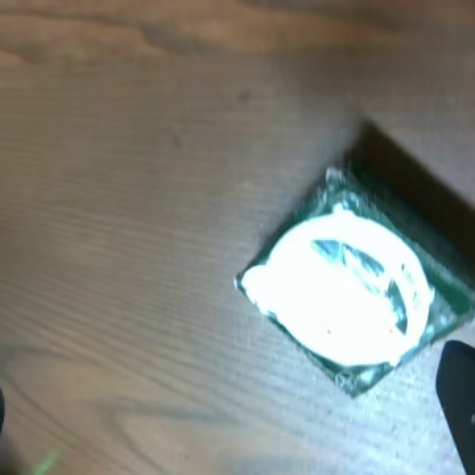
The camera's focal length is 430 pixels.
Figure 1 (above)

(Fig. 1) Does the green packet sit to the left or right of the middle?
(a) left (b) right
(b) right
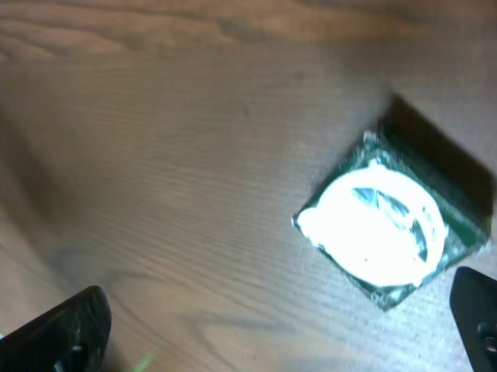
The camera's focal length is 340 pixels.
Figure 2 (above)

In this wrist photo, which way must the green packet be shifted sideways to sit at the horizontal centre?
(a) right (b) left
(b) left
